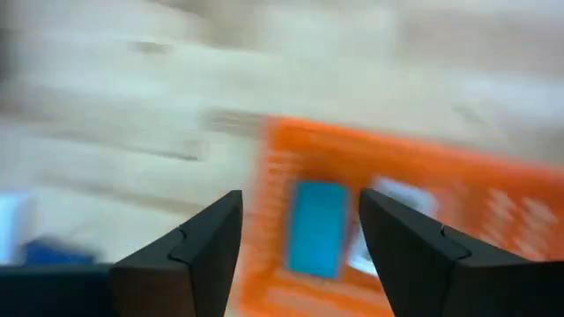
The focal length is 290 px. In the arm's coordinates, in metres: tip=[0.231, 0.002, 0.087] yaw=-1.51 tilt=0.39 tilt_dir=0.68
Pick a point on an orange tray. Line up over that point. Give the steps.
Orange tray: at (498, 195)
Going straight down, the gripper lands at: (326, 181)
Offset right in the image ≈ 0.108 m
Offset up in the image ≈ -0.009 m
Image right, in the arm's axes = (cos(yaw), sin(yaw)) = (cos(-1.51), sin(-1.51)) = (0.061, -0.998)
Image up, in the arm's axes = (-sin(yaw), cos(yaw)) = (0.998, 0.061)
Move = offset right × image right + offset up × image up = 0.108 × (0.061, -0.998) + (-0.009) × (0.998, 0.061) = (-0.002, -0.108) m
Goal = tip + move = (0.231, 0.002) + (-0.002, -0.108) = (0.229, -0.106) m
Length of the move = √((-0.002)² + (-0.108)²) = 0.108 m
Lined up already (within 0.02 m)? 0.108 ≥ 0.02, so no
